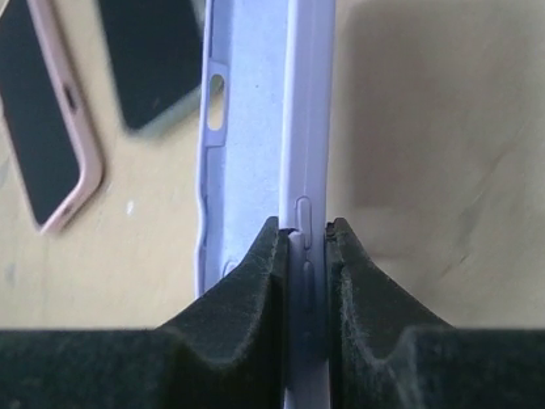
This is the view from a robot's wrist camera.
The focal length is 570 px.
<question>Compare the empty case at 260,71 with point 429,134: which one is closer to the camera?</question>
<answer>The empty case at 260,71</answer>
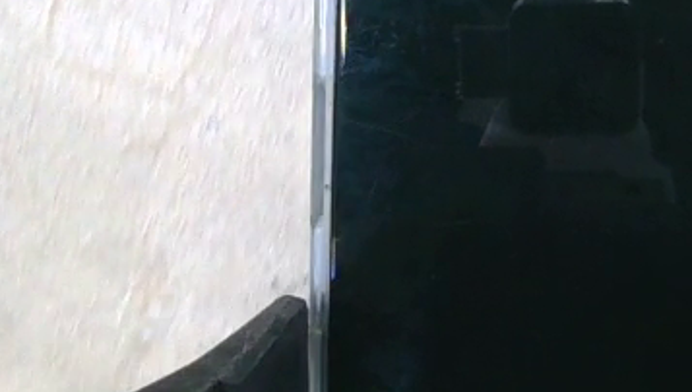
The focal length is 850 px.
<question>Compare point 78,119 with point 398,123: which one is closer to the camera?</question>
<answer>Point 398,123</answer>
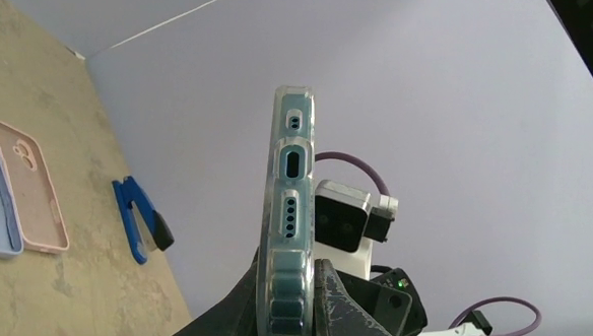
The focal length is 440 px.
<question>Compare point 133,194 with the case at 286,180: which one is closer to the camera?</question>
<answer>The case at 286,180</answer>
